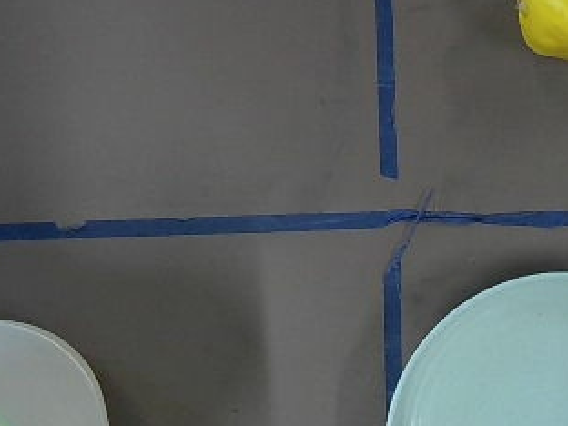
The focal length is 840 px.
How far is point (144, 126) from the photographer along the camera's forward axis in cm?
48.3

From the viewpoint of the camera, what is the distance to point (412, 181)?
0.478m

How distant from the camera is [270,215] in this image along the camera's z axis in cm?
48.4

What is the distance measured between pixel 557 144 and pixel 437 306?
0.117m

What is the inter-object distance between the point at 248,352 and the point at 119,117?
152 millimetres

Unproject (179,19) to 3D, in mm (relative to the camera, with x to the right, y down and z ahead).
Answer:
(-58, -108, 477)

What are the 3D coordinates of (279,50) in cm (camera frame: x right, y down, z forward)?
(-0.2, -9.2, 47.5)

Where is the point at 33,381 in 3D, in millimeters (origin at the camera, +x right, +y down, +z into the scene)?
(-114, 77, 399)

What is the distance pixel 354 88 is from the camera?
18.71 inches

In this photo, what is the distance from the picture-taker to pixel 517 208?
47.6 cm

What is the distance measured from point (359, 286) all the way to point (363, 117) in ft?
0.320

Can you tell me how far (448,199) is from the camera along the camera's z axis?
47.8 cm

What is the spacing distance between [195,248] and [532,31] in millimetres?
222

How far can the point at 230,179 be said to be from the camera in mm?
483

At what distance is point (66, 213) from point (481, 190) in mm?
236

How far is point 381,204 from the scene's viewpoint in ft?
1.575

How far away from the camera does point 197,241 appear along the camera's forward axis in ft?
1.597

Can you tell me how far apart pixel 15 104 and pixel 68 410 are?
0.580ft
